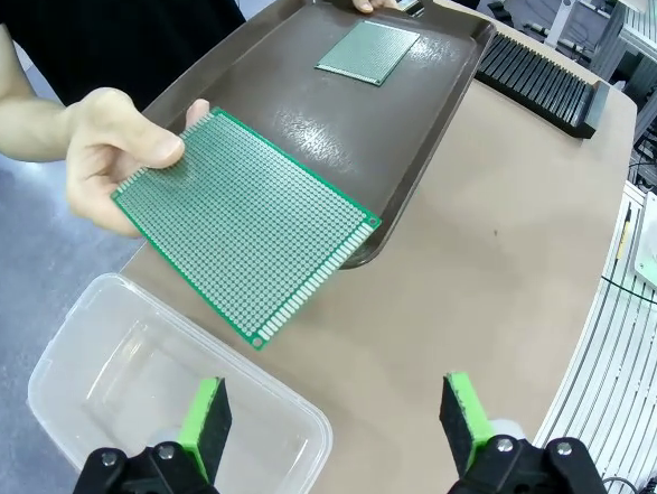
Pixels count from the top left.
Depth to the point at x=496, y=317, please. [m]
0.498 m
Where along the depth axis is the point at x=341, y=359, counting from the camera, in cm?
47.7 cm
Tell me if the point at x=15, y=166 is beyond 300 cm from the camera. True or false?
false
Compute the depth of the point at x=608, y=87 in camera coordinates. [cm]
65.4 cm
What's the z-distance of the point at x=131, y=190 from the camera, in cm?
24.6 cm
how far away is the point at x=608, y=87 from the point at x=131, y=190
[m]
0.875 m
